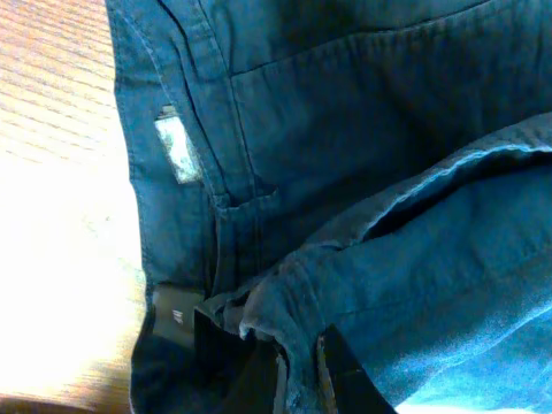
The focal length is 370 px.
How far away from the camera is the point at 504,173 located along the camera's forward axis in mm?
165

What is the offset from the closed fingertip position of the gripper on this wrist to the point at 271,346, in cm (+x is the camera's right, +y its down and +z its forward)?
(-0.7, -0.5, -1.9)

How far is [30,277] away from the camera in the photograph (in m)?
0.235

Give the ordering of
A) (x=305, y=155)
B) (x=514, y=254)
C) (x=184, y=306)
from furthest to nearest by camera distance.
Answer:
(x=184, y=306) → (x=305, y=155) → (x=514, y=254)

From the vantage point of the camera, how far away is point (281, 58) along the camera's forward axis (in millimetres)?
181

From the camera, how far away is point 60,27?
17.5 centimetres

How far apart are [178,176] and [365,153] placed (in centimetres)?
10.1

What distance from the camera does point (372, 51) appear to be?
0.587 ft

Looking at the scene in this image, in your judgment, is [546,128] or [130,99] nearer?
[546,128]

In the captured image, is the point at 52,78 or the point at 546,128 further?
the point at 52,78

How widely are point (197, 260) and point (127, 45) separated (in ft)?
0.391

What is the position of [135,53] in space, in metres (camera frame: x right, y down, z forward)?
(-0.065, -0.072, 0.179)

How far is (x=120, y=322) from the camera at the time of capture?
0.251 metres

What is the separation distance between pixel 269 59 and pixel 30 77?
11.4 centimetres

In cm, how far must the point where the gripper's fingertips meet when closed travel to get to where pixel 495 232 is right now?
11.3

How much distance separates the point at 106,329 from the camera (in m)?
0.254

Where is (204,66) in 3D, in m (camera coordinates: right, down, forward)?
(-0.034, -0.067, 0.181)

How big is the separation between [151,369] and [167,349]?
0.060ft

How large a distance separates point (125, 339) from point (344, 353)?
22.7 cm

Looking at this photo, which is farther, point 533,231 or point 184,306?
point 184,306

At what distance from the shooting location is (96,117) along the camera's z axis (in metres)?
0.193

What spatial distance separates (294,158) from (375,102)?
0.166ft

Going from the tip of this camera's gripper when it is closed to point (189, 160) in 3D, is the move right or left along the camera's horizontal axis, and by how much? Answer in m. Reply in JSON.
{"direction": "left", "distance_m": 0.051}

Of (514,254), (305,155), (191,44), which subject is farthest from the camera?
(305,155)

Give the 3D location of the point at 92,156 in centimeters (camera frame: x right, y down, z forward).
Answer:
(-9.5, -2.6, 20.2)

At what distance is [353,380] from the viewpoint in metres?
0.062

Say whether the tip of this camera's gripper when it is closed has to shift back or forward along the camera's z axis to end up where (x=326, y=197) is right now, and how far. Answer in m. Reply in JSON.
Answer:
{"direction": "forward", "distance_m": 0.111}
